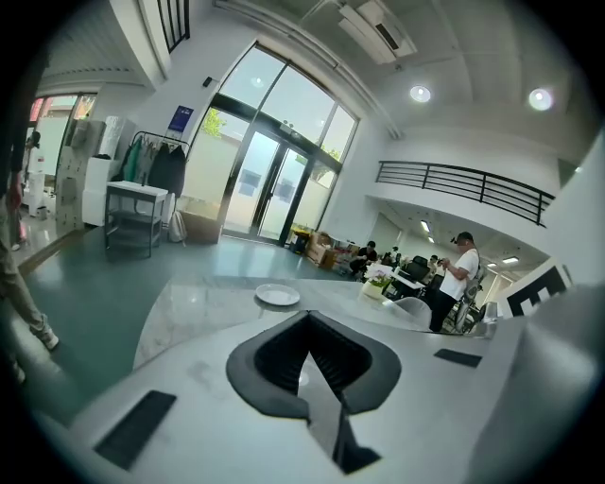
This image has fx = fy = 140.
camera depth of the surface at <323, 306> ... 0.56 metres
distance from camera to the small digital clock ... No small digital clock visible
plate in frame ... Yes
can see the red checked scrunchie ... No
